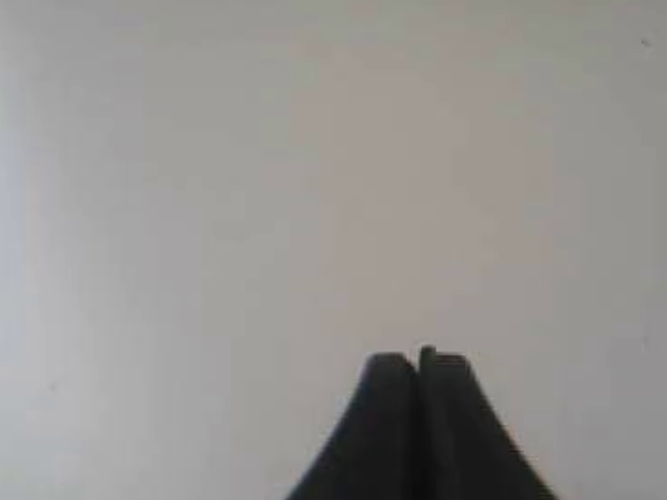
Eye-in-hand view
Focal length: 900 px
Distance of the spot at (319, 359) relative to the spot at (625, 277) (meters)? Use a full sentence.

The segment joining the spot at (625, 277) and the spot at (319, 359) has a length of 0.103 meters.

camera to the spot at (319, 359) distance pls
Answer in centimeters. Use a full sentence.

In this image, the depth of the spot at (319, 359) is roughly 28.1 centimeters.

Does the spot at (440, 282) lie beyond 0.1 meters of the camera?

Yes.

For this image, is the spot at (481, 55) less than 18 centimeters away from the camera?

No.

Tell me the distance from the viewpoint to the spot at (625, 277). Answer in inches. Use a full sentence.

Relative to the camera, the spot at (625, 277) sits at a depth of 11.4 inches.

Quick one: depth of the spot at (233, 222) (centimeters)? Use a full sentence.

Along the camera's viewing axis, the spot at (233, 222) is 32.4 centimeters out.

